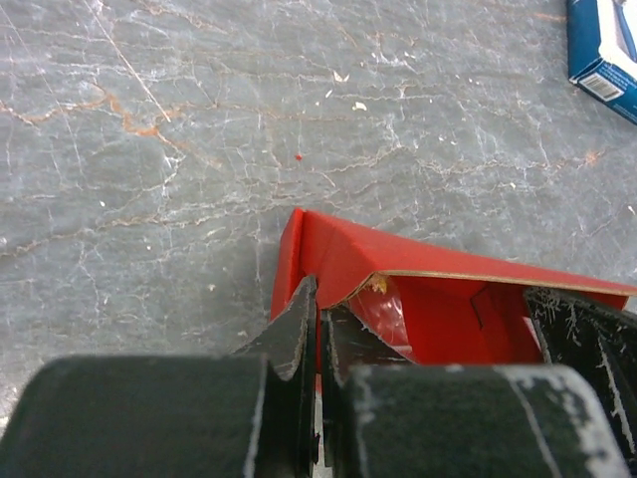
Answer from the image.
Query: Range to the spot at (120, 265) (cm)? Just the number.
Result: 17.3
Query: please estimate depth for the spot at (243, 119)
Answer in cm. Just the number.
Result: 22.3
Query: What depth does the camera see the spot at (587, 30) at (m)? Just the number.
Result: 0.381
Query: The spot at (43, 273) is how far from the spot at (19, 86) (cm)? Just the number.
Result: 9.3
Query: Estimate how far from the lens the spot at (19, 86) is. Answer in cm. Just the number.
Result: 18.3
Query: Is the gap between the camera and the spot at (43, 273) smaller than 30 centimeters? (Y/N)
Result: Y
